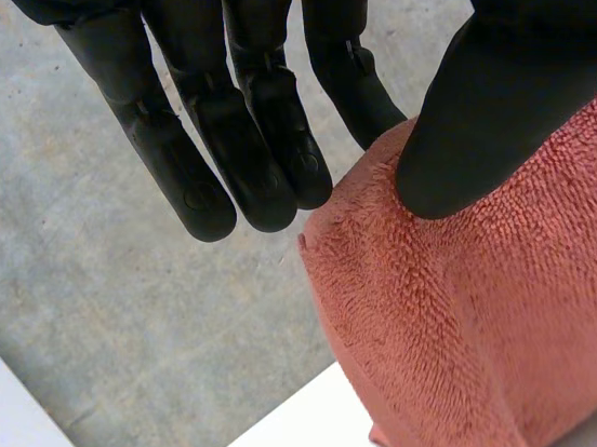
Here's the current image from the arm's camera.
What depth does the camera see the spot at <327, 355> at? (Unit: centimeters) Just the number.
54.8
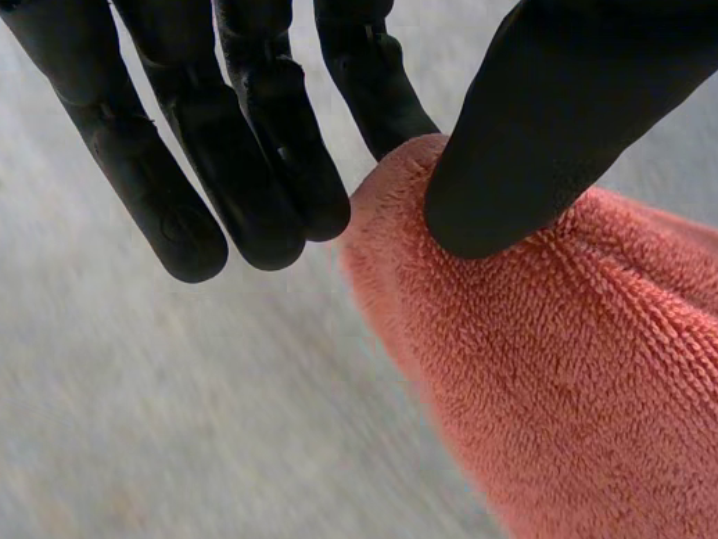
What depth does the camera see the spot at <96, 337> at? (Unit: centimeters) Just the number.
59.7
